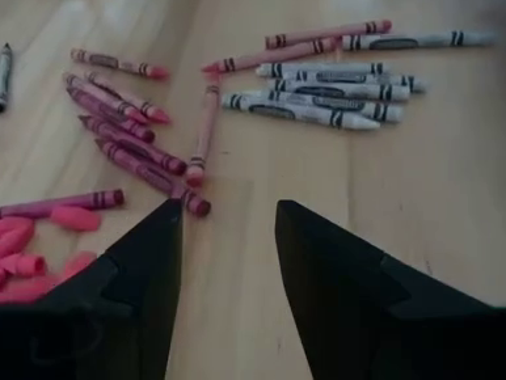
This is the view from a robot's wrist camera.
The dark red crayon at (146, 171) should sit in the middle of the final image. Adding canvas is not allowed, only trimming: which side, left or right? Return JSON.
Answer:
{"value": "right"}
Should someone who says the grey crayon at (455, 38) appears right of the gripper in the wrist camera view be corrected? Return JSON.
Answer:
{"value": "no"}
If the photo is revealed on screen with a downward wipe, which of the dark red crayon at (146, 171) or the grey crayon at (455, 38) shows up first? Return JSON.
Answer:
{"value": "the grey crayon"}
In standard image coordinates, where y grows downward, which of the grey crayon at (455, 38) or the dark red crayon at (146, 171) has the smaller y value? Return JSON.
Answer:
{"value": "the grey crayon"}
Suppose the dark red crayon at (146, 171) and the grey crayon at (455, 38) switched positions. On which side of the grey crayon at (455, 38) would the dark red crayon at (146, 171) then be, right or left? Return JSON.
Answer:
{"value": "right"}
